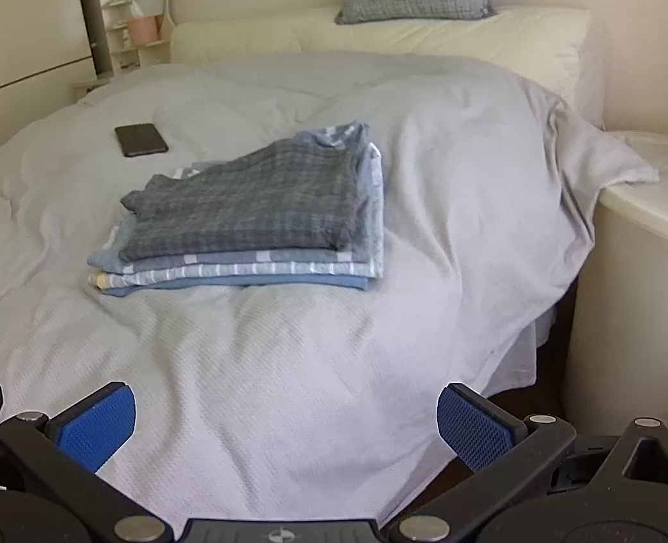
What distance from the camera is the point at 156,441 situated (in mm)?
345

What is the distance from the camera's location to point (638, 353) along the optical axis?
72.3cm

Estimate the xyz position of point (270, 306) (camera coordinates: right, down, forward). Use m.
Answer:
(-0.060, 0.033, 0.455)

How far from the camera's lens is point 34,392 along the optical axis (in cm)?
37.4

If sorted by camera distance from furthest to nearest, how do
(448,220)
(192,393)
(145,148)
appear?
(145,148), (448,220), (192,393)

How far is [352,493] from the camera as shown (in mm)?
439

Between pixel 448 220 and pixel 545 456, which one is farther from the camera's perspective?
pixel 448 220

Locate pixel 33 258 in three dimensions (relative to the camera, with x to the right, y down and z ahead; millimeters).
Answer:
(-454, -22, 631)

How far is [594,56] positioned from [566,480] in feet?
3.755

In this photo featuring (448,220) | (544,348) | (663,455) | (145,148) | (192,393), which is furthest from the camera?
(544,348)

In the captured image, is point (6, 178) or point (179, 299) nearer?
point (179, 299)

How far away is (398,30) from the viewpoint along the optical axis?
1.103 metres

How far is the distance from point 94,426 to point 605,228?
2.568 ft

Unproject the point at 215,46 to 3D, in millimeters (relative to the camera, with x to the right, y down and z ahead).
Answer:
(-418, -832, 1601)

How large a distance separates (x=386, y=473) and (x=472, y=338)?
0.672 feet

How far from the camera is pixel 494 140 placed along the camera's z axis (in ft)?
2.343

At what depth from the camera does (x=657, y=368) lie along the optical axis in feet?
2.302

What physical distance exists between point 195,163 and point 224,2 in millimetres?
1417

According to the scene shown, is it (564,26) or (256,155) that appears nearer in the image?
(256,155)

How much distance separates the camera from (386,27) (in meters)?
1.126

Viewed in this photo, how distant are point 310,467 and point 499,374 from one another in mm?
500

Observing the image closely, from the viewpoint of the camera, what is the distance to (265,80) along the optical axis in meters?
1.087

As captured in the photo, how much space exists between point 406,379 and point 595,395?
1.978 feet
